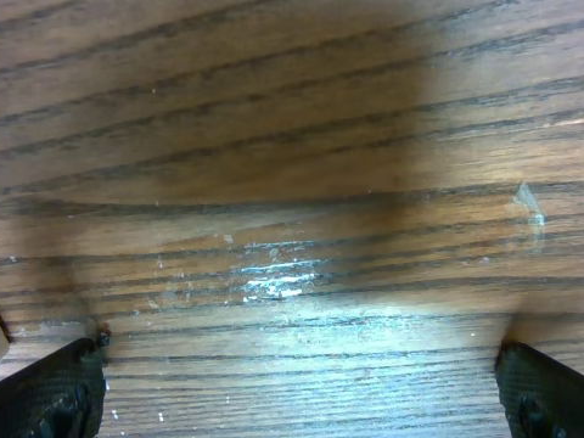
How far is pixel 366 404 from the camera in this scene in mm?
103

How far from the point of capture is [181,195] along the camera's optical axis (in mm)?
83

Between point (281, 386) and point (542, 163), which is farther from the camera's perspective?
point (281, 386)

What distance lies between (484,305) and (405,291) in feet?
0.06

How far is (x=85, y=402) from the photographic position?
0.290 ft

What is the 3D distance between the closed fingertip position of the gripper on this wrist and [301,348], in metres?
0.004

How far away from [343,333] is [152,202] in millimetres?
53

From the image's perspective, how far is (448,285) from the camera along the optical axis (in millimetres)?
87

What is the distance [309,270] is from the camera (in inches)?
3.46

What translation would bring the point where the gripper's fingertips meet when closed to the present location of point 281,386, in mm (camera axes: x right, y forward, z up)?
(-7, 8, -9)

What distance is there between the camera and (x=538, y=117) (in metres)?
0.07

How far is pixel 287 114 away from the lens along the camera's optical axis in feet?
0.24

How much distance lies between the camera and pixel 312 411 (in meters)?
0.11

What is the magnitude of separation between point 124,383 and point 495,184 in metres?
0.10

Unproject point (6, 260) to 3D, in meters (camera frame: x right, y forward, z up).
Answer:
(-0.065, 0.093, -0.010)

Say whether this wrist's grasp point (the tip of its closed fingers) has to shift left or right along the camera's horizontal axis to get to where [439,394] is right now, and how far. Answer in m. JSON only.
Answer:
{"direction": "right", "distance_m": 0.034}

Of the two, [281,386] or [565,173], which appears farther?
[281,386]

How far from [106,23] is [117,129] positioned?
19 mm

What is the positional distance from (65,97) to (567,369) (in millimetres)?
110

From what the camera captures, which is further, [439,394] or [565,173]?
[439,394]

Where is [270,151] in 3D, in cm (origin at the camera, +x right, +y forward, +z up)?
(-0.4, 7.8, 1.3)

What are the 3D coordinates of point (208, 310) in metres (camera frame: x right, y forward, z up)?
(-0.020, 0.094, -0.022)

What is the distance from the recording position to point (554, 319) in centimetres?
8.8

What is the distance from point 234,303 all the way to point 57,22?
0.214ft
